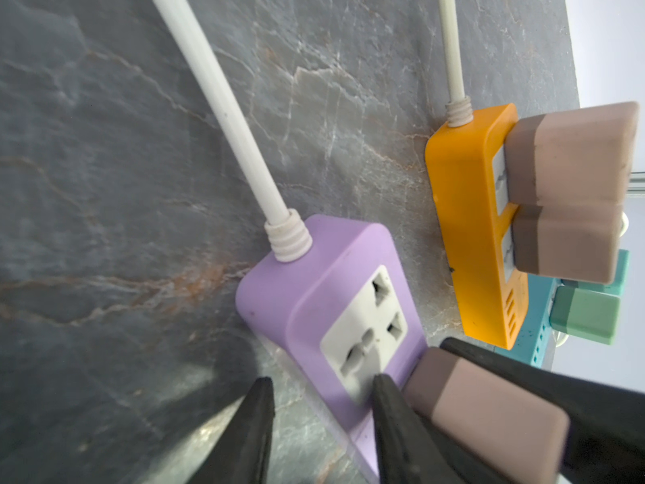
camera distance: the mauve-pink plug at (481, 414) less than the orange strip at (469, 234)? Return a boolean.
True
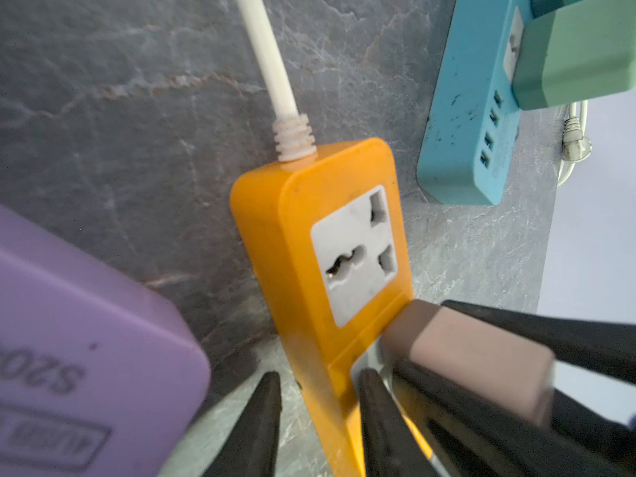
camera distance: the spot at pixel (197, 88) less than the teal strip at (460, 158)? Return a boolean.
True
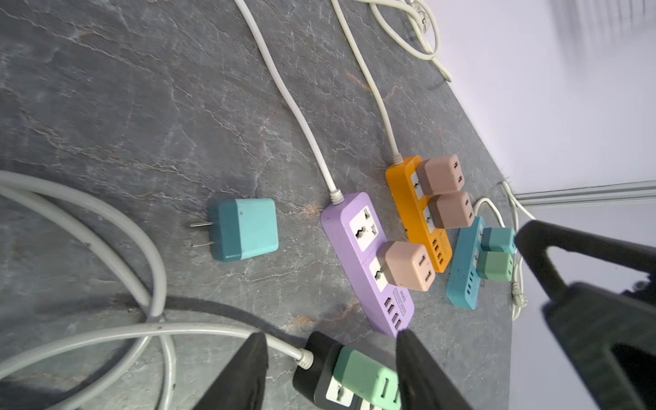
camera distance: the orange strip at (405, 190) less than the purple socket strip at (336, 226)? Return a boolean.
False
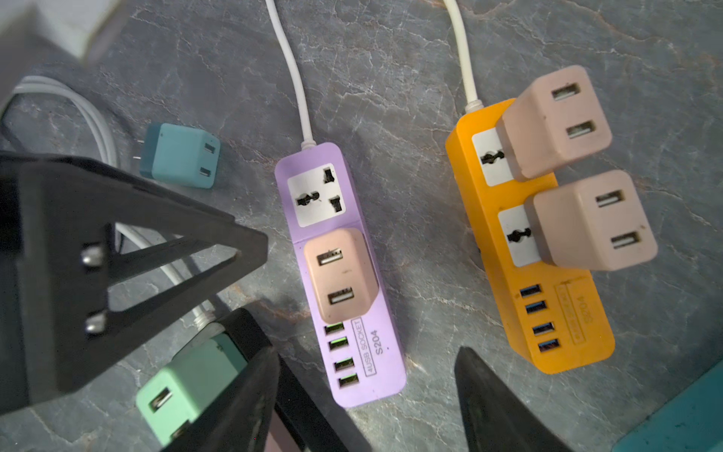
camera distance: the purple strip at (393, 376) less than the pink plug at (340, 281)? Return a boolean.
False
